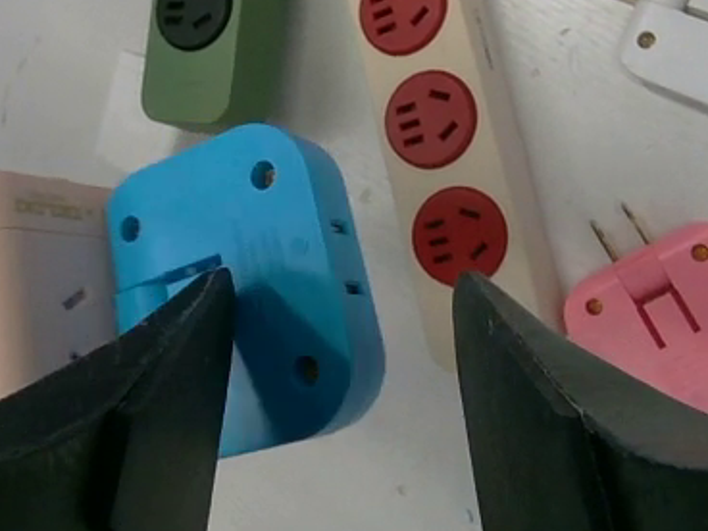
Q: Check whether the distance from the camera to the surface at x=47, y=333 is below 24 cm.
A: Yes.
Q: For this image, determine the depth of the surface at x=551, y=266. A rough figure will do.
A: 28 cm.
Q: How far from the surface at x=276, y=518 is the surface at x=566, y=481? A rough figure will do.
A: 31 cm.
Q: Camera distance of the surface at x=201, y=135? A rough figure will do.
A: 35 cm.
